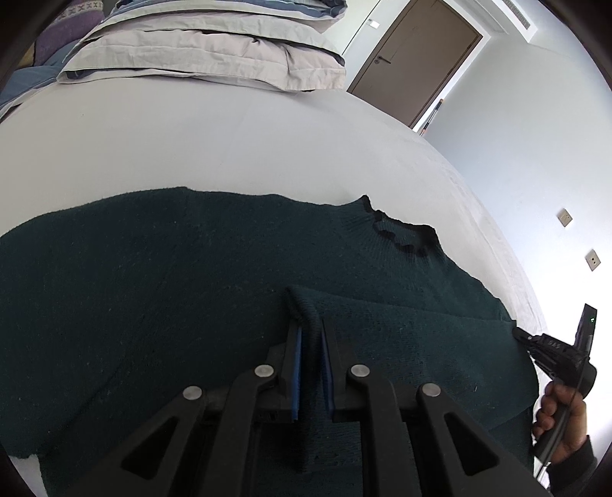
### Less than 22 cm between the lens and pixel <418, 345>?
Yes.

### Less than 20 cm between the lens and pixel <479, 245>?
No.

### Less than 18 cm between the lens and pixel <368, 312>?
Yes.

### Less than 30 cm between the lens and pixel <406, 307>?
Yes.

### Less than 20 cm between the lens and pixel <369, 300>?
Yes.

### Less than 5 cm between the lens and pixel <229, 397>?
No.

